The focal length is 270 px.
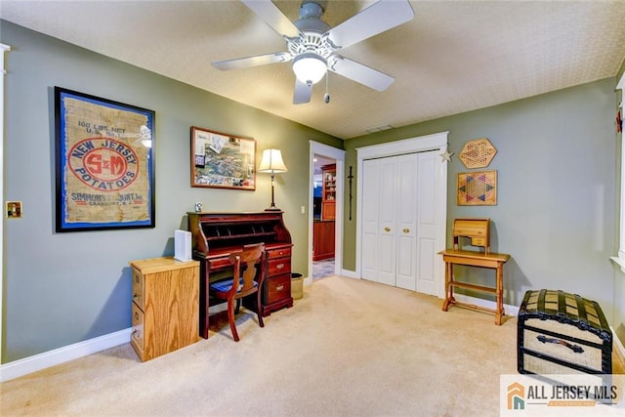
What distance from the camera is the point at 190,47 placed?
6.98 feet

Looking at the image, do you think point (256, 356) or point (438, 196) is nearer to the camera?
point (256, 356)

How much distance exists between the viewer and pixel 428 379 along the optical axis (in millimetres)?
1936

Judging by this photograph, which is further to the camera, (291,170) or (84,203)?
(291,170)

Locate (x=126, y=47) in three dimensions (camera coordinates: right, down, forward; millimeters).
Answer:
(-1466, -1270, 2146)

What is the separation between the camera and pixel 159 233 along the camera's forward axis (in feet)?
8.70

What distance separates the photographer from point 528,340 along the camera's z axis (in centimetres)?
245

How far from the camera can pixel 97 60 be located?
88.7 inches

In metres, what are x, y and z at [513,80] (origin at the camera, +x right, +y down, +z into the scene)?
(1.90, -1.21, 2.58)

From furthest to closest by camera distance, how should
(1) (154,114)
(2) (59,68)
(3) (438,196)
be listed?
(3) (438,196) → (1) (154,114) → (2) (59,68)

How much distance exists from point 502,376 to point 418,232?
7.12 ft

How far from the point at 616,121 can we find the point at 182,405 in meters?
4.10

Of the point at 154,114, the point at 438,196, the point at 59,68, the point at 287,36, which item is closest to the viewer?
the point at 287,36

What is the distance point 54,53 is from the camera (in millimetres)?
2061

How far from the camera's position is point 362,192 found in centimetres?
462

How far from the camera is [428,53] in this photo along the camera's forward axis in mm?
2125

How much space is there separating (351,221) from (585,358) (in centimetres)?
318

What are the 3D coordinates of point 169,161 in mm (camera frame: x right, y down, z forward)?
(-1430, -469, 2723)

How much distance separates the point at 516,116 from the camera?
10.1 feet

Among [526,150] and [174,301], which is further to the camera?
[526,150]

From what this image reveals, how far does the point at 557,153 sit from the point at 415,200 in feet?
5.28

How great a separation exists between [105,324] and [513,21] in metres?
3.82

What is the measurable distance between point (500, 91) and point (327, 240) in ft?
14.5
